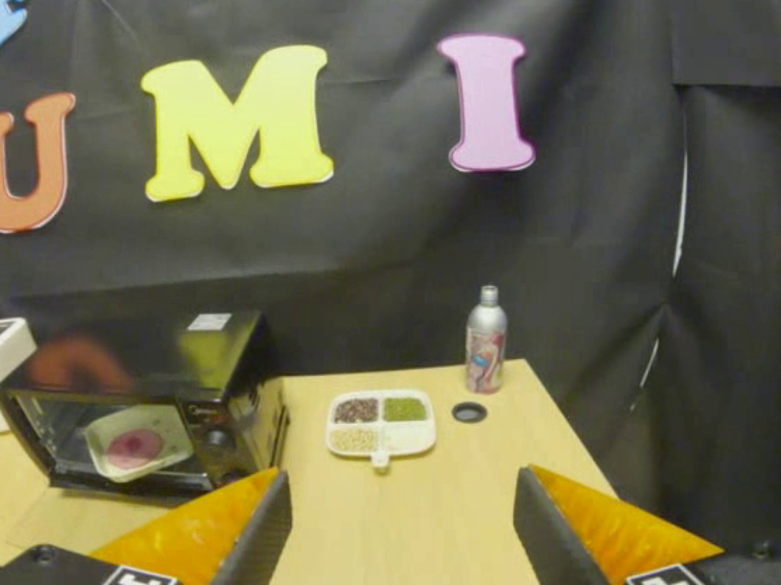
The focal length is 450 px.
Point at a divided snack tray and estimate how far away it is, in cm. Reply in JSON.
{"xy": [382, 421], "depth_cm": 62.7}
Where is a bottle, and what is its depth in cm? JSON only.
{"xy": [487, 323], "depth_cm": 66.7}
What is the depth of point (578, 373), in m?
0.943
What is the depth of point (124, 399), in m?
0.399
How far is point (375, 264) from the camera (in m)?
0.819
